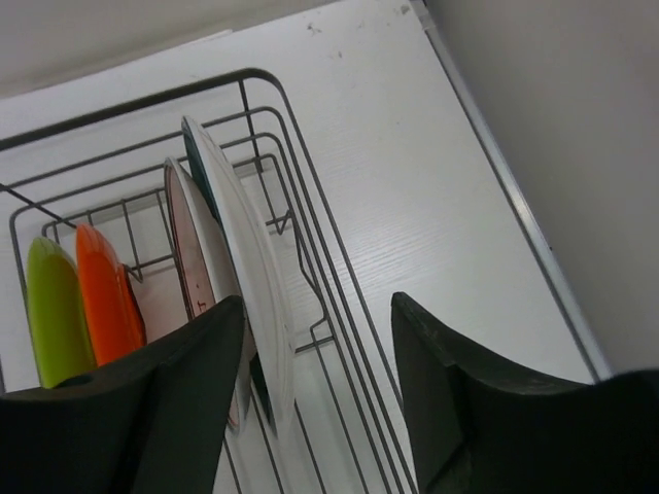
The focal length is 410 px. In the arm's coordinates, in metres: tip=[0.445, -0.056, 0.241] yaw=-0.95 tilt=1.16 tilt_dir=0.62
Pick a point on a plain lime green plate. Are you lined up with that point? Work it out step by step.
Plain lime green plate: pixel (56, 311)
Spot straight below the gripper: (324, 340)
Error right in the picture ≈ -0.145 m
Error up in the picture ≈ 0.008 m
Picture right, in the arm's axes = (cos(yaw), sin(yaw)) = (cos(-0.95), sin(-0.95)) = (0.582, -0.813)
Picture up, in the arm's axes = (-sin(yaw), cos(yaw)) = (0.813, 0.582)
Move = error right × picture right + error up × picture up = -0.145 × (0.582, -0.813) + 0.008 × (0.813, 0.582) = (-0.078, 0.123) m
New position = tip + move = (0.445, -0.056) + (-0.078, 0.123) = (0.367, 0.067) m
Length of the move = √((-0.078)² + 0.123²) = 0.146 m
Lined up (within 0.02 m)? 0.146 ≥ 0.02, so no
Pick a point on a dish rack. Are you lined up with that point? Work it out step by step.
Dish rack: pixel (346, 447)
Spot straight below the gripper: (324, 340)
Error right in the picture ≈ 0.018 m
Error up in the picture ≈ -0.085 m
Picture right, in the arm's axes = (cos(yaw), sin(yaw)) = (cos(-0.95), sin(-0.95)) = (0.582, -0.813)
Picture up, in the arm's axes = (-sin(yaw), cos(yaw)) = (0.813, 0.582)
Move = error right × picture right + error up × picture up = 0.018 × (0.582, -0.813) + (-0.085) × (0.813, 0.582) = (-0.059, -0.064) m
New position = tip + move = (0.445, -0.056) + (-0.059, -0.064) = (0.386, -0.120) m
Length of the move = √((-0.059)² + (-0.064)²) = 0.087 m
Lined up (within 0.02 m)? 0.087 ≥ 0.02, so no
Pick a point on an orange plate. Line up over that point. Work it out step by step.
Orange plate: pixel (115, 323)
Spot straight below the gripper: (324, 340)
Error right in the picture ≈ -0.113 m
Error up in the picture ≈ 0.001 m
Picture right, in the arm's axes = (cos(yaw), sin(yaw)) = (cos(-0.95), sin(-0.95)) = (0.582, -0.813)
Picture up, in the arm's axes = (-sin(yaw), cos(yaw)) = (0.813, 0.582)
Move = error right × picture right + error up × picture up = -0.113 × (0.582, -0.813) + 0.001 × (0.813, 0.582) = (-0.065, 0.092) m
New position = tip + move = (0.445, -0.056) + (-0.065, 0.092) = (0.380, 0.036) m
Length of the move = √((-0.065)² + 0.092²) = 0.113 m
Lined up before the move (within 0.02 m)? 0.113 ≥ 0.02, so no
